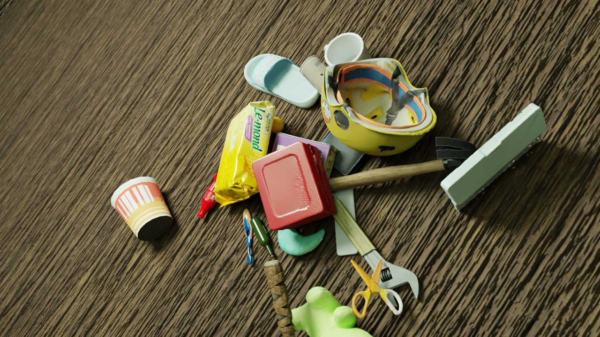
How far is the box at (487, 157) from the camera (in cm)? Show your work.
Opposite edges: (448, 197), (543, 115)
Actual size ~ 21.5 cm
Apparent size = sqrt((543 - 448)**2 + (197 - 115)**2) = 125 px
Focal length ~ 430 px
Depth = focal length * actual size / apparent size = 430 * 21.5 / 125 = 74.0 cm
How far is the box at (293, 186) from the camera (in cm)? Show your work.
Opposite edges: (282, 148), (305, 224)
Actual size ~ 16.1 cm
Apparent size = sqrt((305 - 282)**2 + (224 - 148)**2) = 79 px
Depth = focal length * actual size / apparent size = 430 * 16.1 / 79 = 87.6 cm
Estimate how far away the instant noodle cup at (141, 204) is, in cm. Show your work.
Opposite edges: (126, 181), (159, 236)
Actual size ~ 16.3 cm
Apparent size = sqrt((159 - 126)**2 + (236 - 181)**2) = 64 px
Depth = focal length * actual size / apparent size = 430 * 16.3 / 64 = 109.5 cm
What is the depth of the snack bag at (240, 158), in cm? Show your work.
Opposite edges: (256, 101), (232, 203)
Actual size ~ 24.2 cm
Apparent size = sqrt((256 - 232)**2 + (203 - 101)**2) = 105 px
Depth = focal length * actual size / apparent size = 430 * 24.2 / 105 = 99.1 cm
